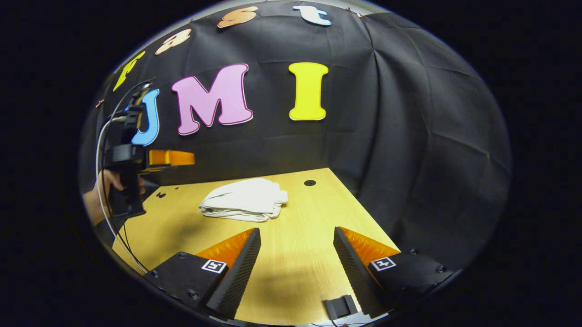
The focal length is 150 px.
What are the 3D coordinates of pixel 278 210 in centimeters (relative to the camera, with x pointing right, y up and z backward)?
(-4.5, -16.1, -46.2)

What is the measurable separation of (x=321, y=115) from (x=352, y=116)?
0.507 ft

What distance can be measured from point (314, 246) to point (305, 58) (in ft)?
2.59

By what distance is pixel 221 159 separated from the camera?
0.65m

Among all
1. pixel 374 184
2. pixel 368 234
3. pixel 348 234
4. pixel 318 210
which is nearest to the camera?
pixel 348 234

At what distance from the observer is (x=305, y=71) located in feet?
1.63

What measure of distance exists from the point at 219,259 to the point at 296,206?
43.1cm

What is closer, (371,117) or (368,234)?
(368,234)

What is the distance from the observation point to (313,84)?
0.53m

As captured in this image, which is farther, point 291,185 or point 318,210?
point 291,185

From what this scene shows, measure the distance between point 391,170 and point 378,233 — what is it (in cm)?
38.7

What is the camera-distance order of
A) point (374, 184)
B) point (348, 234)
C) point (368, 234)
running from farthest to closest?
point (374, 184) → point (368, 234) → point (348, 234)

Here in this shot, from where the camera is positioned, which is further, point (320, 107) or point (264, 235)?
point (320, 107)

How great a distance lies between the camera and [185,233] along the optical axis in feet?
1.17

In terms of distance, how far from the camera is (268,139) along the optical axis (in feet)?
2.07

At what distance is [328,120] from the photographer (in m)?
0.62

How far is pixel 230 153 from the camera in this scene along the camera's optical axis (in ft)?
2.09

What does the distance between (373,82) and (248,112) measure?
603 millimetres

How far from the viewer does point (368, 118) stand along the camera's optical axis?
57.1cm

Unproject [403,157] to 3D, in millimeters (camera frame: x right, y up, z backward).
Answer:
(500, 48, -513)

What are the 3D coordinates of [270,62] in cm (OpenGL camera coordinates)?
(-9.2, 50.4, -46.4)

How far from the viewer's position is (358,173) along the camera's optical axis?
0.69 meters

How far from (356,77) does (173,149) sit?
996mm
